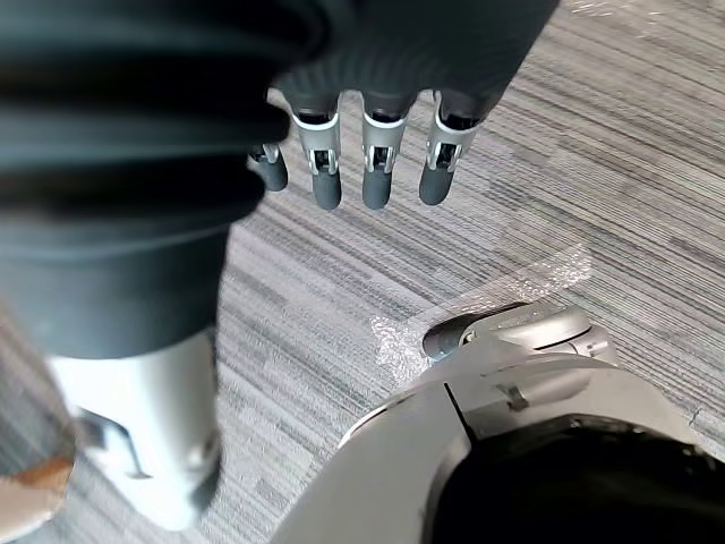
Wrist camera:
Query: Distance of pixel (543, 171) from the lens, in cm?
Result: around 51.5 cm
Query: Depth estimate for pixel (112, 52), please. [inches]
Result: around 1.5 in
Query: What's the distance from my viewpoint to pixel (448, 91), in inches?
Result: around 3.2 in
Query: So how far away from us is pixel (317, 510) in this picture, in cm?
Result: around 10.2 cm
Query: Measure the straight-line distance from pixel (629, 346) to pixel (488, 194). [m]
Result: around 0.297 m
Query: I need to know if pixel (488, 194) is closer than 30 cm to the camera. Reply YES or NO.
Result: NO
